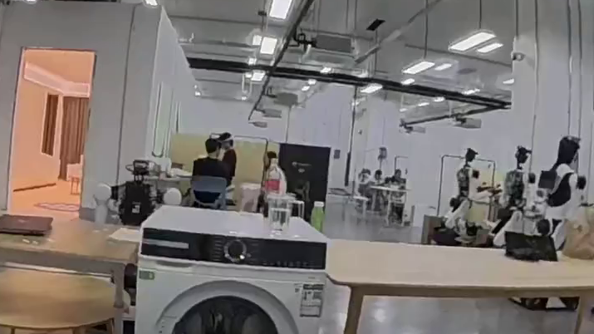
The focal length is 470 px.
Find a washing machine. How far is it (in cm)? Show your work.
Position in the image: (230, 294)
Edges: (137, 287), (322, 300)
Size in the image = √((322 - 137)² + (300 - 287)²) = 185 px
Real size ≈ 57.3 cm
Distance = focal length × real size / size in the image = 470 × 57.3 / 185 = 145.6 cm
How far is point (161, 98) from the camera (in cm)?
688.1
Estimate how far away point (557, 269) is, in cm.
173.5
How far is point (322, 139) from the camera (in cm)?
807.0
